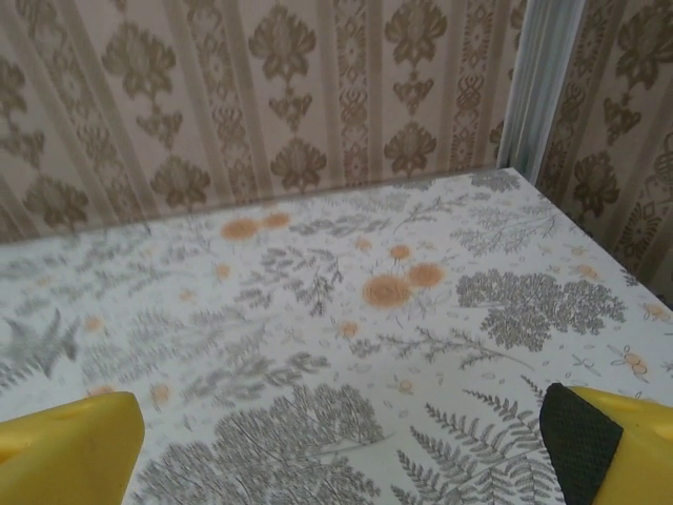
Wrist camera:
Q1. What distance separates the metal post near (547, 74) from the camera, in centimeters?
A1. About 46.2 centimeters from the camera.

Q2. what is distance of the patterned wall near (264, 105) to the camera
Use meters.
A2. The patterned wall near (264, 105) sits about 0.447 meters away.

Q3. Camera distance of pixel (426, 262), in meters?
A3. Roughly 0.385 meters from the viewpoint.

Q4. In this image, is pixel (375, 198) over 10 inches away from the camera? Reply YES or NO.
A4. YES

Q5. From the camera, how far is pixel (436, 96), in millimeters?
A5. 481 millimeters, roughly.

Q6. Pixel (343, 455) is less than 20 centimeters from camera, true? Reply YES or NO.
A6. NO

